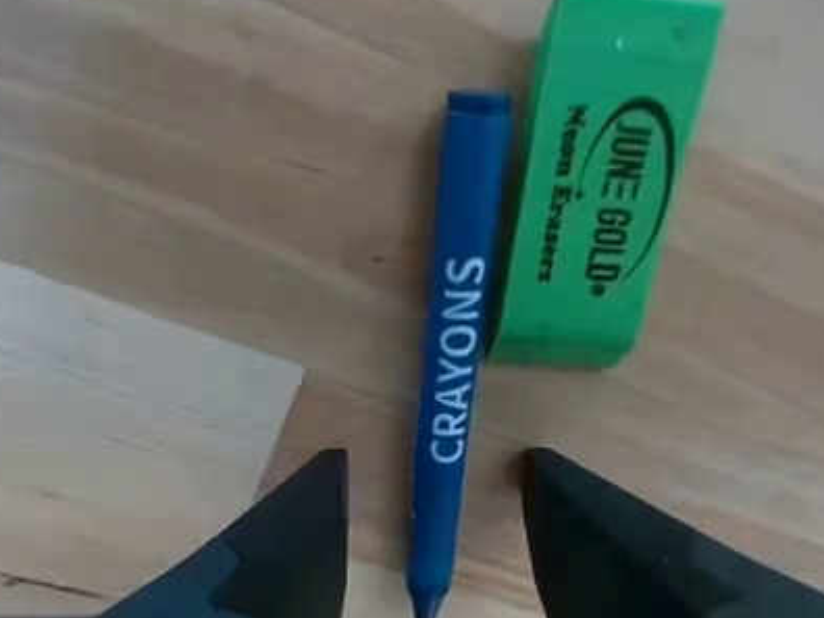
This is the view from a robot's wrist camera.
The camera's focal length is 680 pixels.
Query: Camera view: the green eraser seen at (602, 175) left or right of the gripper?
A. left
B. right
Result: B
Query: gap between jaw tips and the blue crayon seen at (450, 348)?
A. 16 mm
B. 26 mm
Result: B
